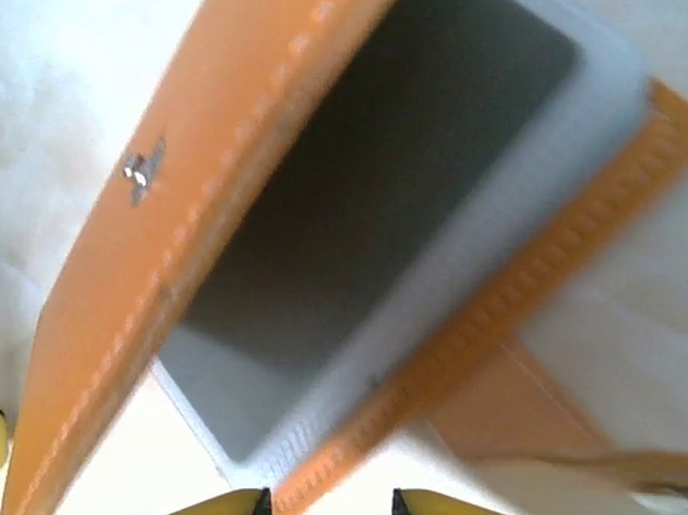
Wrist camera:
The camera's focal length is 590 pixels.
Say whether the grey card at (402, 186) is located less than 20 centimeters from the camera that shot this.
yes
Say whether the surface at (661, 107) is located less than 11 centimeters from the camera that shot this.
yes
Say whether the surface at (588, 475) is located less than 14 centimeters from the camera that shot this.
yes
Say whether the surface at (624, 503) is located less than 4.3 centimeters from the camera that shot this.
no
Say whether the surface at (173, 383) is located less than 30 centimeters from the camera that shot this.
yes
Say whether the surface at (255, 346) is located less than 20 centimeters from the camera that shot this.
yes
